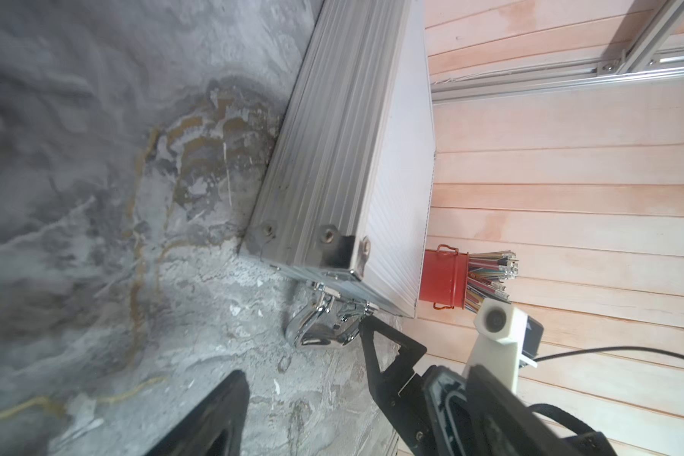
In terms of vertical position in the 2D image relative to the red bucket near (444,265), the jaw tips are further down.
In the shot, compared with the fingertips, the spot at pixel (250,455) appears lower.
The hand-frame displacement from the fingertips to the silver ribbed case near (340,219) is 0.8 cm left, 4.0 cm up and 4.6 cm forward.
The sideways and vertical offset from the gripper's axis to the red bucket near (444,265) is 14.6 cm right and 15.0 cm down.
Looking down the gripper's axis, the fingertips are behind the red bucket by 29.9 cm.
